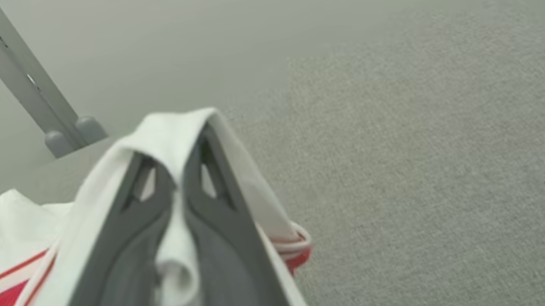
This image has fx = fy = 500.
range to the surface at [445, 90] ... 411 millimetres.
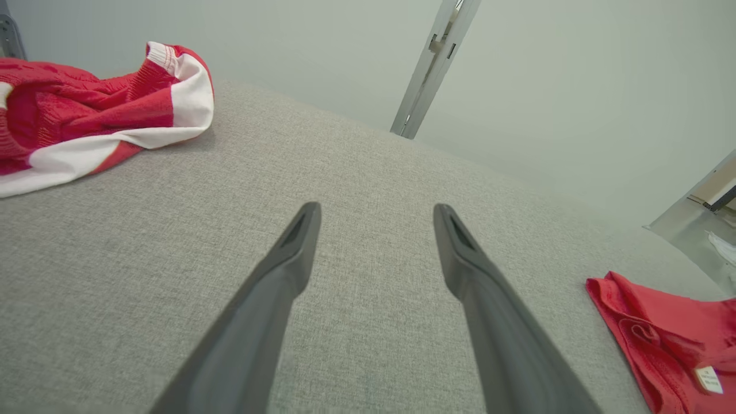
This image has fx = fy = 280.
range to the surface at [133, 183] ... 207 millimetres.
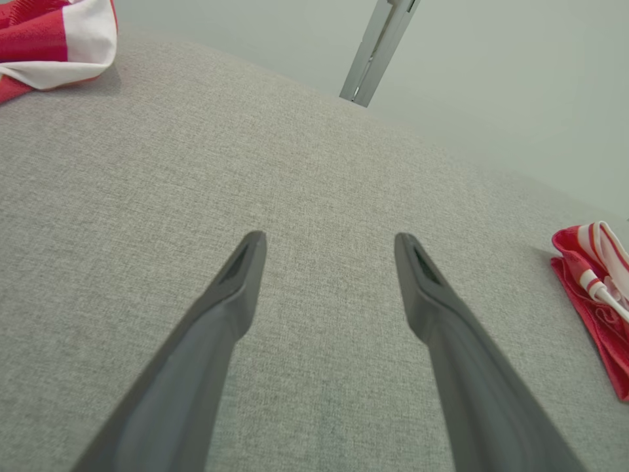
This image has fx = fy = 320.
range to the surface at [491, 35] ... 639 millimetres.
